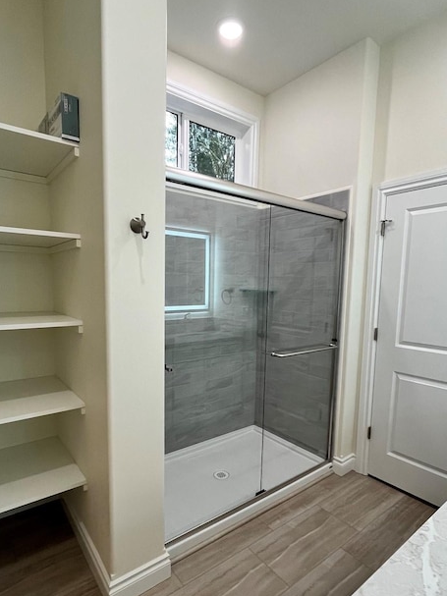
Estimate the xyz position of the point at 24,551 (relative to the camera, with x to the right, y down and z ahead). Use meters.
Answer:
(-1.01, 1.29, 1.59)

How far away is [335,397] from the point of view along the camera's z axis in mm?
2402

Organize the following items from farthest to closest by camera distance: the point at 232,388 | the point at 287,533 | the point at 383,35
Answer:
the point at 232,388 → the point at 383,35 → the point at 287,533

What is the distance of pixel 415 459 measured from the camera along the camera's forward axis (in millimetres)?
2116

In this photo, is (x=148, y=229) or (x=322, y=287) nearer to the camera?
(x=148, y=229)

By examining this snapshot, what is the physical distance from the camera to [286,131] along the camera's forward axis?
2.71 metres

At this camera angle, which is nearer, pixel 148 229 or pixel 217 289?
pixel 148 229

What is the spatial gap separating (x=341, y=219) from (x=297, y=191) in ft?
1.49

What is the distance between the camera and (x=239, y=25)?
7.01 feet

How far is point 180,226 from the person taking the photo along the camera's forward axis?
2.40 metres

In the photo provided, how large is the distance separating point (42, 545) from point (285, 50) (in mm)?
3261

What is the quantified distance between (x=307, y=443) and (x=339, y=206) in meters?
1.76

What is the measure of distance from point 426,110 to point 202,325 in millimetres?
1980

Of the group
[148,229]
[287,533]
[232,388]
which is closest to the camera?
[148,229]

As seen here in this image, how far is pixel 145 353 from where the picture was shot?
1365mm

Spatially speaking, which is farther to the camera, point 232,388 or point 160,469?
point 232,388

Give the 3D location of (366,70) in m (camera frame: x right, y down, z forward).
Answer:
(0.89, -1.41, 2.25)

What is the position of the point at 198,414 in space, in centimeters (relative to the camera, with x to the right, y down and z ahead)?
(-20, 96, 267)

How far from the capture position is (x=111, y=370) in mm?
1270

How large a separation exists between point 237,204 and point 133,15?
1.33 meters

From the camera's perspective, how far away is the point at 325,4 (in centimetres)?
199

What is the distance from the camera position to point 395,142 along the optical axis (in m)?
2.26

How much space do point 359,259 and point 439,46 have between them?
1.24 m
